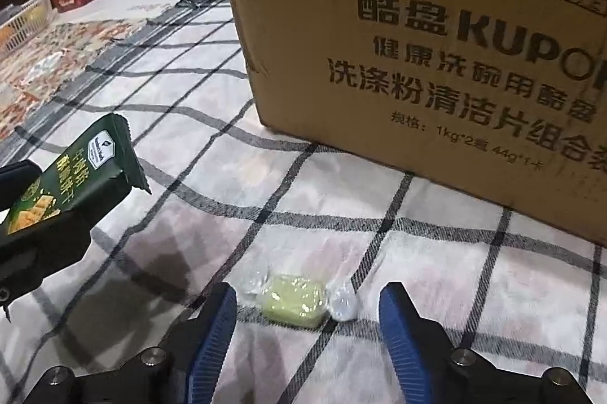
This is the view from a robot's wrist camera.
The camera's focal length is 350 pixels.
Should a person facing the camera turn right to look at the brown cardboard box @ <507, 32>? no
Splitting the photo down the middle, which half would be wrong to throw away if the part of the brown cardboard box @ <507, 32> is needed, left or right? right
